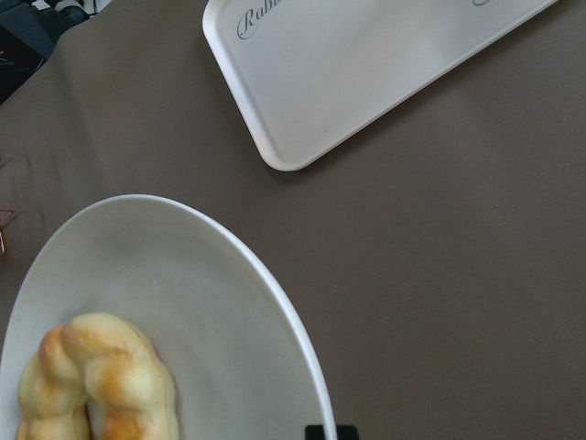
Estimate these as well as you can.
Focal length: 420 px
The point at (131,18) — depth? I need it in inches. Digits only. 20.3
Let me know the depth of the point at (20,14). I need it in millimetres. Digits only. 595
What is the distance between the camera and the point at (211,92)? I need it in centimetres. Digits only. 44.9
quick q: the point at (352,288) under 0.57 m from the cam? Yes
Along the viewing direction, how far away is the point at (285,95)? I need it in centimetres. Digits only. 40.7
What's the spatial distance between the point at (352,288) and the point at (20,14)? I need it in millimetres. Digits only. 606
